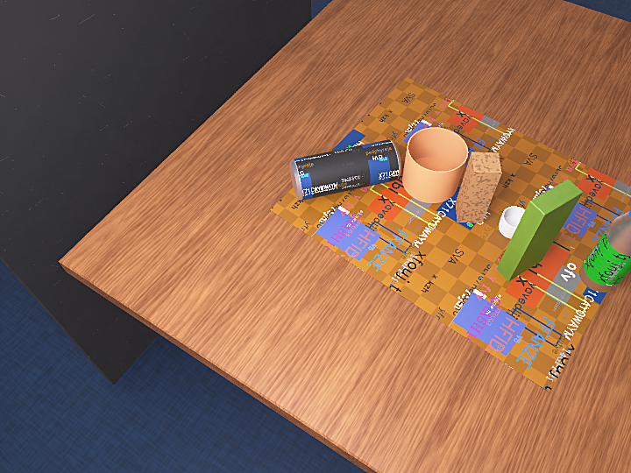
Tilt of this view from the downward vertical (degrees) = 34
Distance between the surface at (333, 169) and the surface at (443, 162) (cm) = 16
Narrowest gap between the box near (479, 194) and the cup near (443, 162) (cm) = 1
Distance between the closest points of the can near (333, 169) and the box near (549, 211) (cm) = 16
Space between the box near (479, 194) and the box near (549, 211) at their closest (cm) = 6
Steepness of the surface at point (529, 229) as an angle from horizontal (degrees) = 90
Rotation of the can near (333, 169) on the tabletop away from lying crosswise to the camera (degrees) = 15
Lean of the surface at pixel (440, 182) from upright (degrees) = 1
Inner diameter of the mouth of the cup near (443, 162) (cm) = 7
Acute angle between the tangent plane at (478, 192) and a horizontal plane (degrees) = 90
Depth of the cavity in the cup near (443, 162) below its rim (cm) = 5
